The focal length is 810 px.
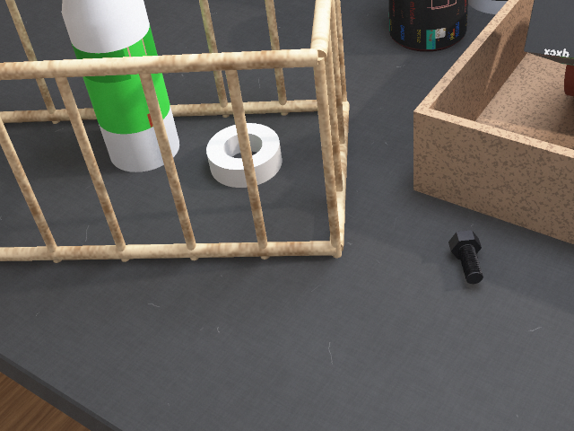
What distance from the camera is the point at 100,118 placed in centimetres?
64.6

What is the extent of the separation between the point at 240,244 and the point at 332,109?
11.6cm

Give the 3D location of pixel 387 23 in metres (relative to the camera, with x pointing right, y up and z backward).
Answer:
(0.100, 0.191, -0.801)

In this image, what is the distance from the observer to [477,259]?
0.546 m

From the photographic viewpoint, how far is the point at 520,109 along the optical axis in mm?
675

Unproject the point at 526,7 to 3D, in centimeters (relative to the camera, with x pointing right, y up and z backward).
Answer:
(20.5, 17.8, -68.6)

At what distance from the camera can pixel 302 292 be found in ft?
1.831

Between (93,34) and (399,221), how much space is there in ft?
0.855

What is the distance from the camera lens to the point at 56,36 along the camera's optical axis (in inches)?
33.50

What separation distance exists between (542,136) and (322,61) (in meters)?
0.260

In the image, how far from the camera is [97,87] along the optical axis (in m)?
0.619

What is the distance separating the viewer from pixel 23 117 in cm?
73.2

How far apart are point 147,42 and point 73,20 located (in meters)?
0.057

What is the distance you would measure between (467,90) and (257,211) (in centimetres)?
20.2

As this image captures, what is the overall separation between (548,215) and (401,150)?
0.468ft

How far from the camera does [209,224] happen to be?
24.31 inches

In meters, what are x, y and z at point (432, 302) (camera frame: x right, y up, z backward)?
(0.098, -0.058, -0.539)

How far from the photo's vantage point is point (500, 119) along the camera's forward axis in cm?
66.7
